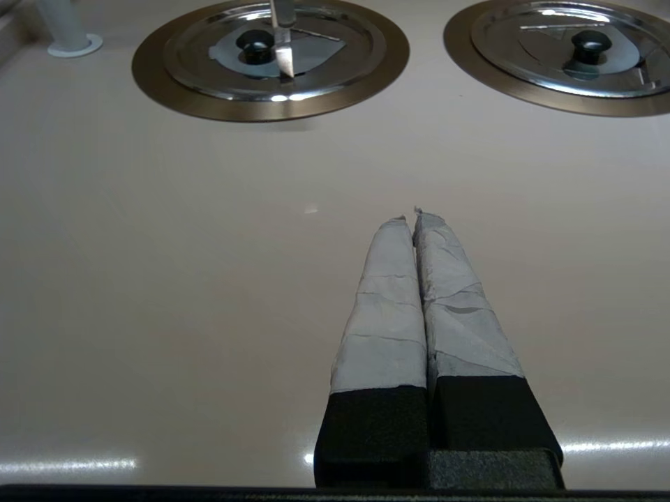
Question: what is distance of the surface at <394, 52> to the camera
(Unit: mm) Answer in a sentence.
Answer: The surface at <394, 52> has a depth from the camera of 503 millimetres.

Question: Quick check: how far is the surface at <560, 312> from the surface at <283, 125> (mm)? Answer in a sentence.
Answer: The vector from the surface at <560, 312> to the surface at <283, 125> has a length of 281 millimetres.

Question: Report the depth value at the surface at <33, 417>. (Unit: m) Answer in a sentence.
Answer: The surface at <33, 417> sits 0.248 metres from the camera.

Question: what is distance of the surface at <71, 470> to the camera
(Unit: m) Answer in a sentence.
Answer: Along the camera's viewing axis, the surface at <71, 470> is 0.228 metres out.

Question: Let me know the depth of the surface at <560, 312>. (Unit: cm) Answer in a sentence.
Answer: The camera sees the surface at <560, 312> at a depth of 27.1 centimetres.

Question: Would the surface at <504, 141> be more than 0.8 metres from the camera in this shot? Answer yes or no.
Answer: no

